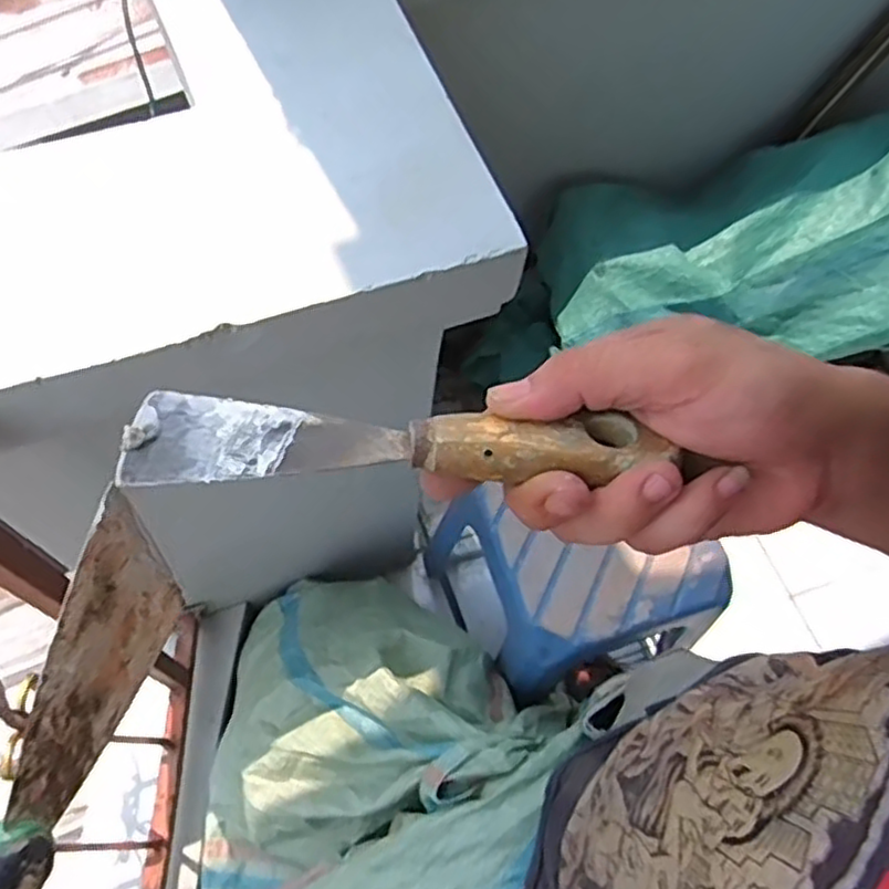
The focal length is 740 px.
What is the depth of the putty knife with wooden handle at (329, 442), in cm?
23.8
